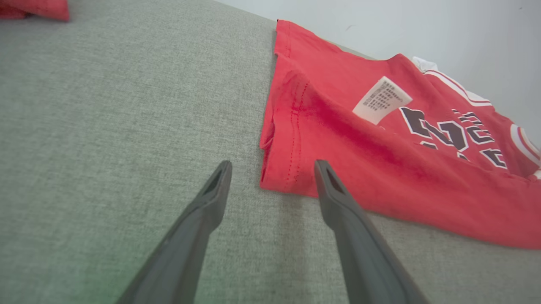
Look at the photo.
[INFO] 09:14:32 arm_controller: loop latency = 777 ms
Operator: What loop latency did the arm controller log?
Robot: The logged loop latency was 777 ms.
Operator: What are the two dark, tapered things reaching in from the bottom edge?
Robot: The gripper's fingers
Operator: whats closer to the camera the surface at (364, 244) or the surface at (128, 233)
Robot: The surface at (364, 244).
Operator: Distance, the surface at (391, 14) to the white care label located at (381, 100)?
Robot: 47.6 cm.
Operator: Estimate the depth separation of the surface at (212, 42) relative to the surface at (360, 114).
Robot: 2.9 cm.
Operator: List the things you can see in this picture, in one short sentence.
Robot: There is a red garment with white lettering, another piece of red fabric in the corner, a grey-green surface and two dark gripper fingers.
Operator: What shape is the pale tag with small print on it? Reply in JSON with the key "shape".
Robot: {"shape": "rectangle"}
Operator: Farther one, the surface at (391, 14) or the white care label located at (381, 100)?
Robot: The surface at (391, 14).
